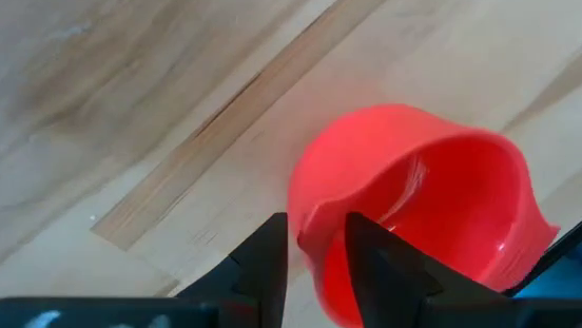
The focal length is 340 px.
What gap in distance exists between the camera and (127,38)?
0.101 meters

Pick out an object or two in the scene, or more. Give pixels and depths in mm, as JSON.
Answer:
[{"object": "wall", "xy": [318, 246], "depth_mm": 100}]

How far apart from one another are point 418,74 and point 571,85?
96 mm

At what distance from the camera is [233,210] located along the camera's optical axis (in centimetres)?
13.9

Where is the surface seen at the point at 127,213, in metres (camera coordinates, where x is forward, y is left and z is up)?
(0.125, 0.060, -0.018)

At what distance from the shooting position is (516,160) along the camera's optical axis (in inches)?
4.28

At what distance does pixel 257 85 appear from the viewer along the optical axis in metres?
0.120

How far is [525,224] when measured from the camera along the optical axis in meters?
0.120

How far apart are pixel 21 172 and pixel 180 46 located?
0.065 metres

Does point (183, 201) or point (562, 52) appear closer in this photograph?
point (183, 201)

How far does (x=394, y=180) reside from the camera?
0.142 meters

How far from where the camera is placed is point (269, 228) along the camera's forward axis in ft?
0.297

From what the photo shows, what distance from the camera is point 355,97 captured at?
135 millimetres

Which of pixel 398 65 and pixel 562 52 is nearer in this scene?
pixel 398 65

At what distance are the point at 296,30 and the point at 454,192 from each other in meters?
0.086

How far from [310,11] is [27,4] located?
3.18 inches

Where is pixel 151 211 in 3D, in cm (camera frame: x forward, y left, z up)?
(12.7, 5.2, -1.8)

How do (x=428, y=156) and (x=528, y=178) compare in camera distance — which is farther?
(x=428, y=156)
